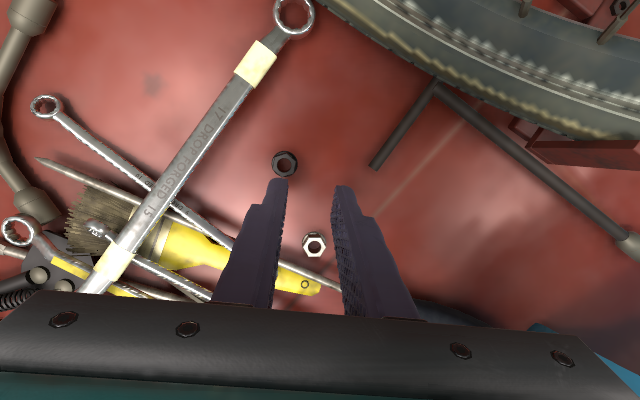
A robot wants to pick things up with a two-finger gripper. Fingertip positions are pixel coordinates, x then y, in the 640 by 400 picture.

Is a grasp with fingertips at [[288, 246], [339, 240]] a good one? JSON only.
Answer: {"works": true}

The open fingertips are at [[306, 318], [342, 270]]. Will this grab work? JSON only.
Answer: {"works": false, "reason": "misses"}

